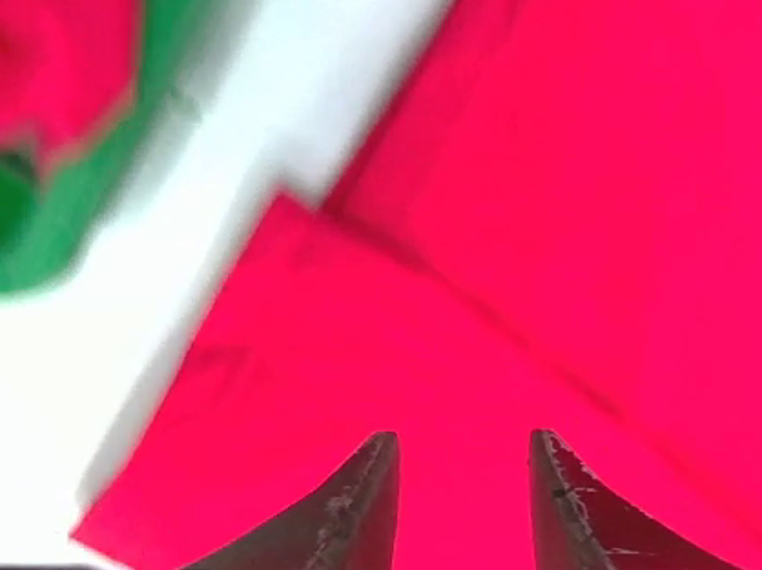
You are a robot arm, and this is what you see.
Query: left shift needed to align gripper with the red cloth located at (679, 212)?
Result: no
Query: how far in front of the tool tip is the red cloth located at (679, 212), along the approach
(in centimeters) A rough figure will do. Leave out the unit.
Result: 10
